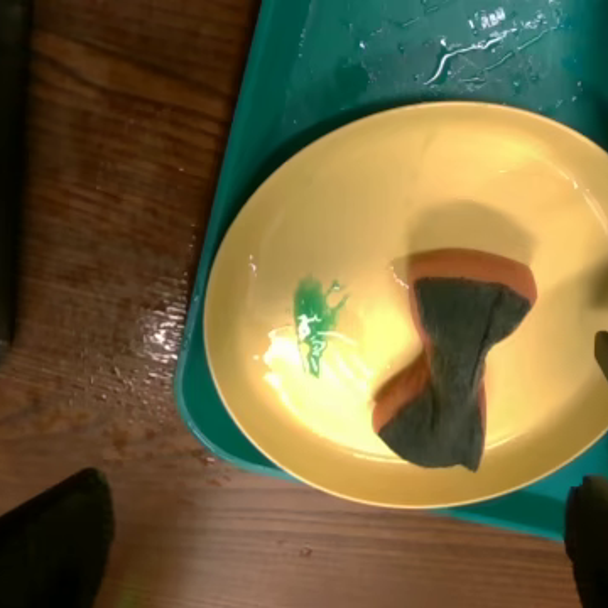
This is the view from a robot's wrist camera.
If a plan requires the sponge to be left of the gripper in the camera view, is that requirement met? No
To measure how far the sponge is from the gripper, holding the tape's zero end at the sponge, which way would the tape run as seen from the camera, left or right? Left
